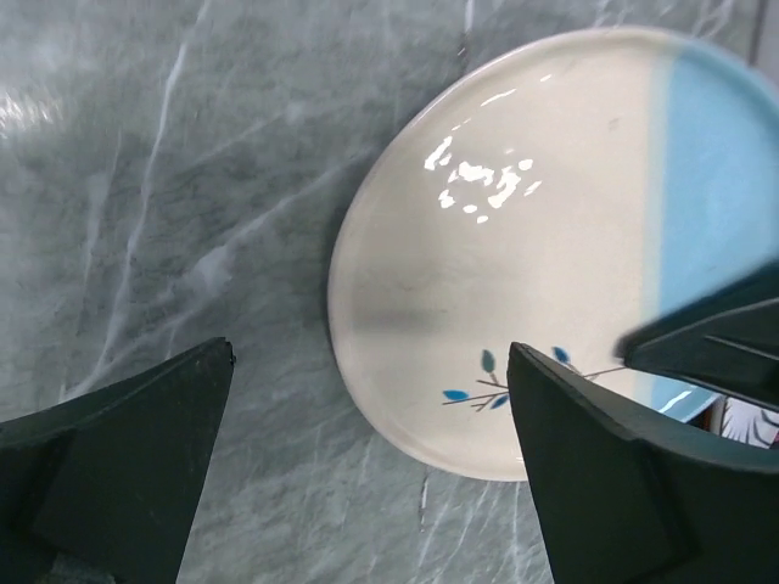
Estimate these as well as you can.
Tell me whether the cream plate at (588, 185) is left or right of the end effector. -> right
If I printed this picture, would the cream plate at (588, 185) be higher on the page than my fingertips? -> yes
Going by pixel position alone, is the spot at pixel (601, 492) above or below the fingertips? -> below
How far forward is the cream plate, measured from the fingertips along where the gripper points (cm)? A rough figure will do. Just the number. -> 7
